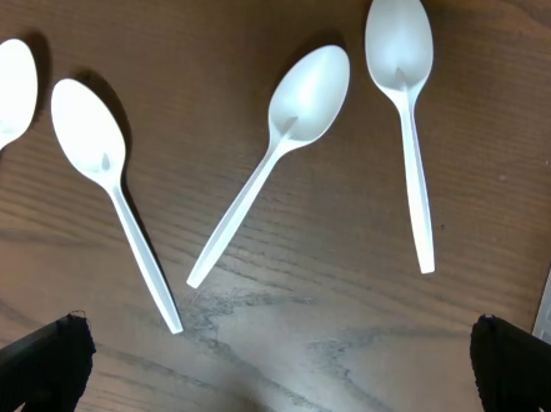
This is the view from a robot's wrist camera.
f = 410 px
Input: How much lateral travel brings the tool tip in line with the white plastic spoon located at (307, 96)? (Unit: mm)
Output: right: 18
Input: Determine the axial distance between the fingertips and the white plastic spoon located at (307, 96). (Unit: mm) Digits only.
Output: 161
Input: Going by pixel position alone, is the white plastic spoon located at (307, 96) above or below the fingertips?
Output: above
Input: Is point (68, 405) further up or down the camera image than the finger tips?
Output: down
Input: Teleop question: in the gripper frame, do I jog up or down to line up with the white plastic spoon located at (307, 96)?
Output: up
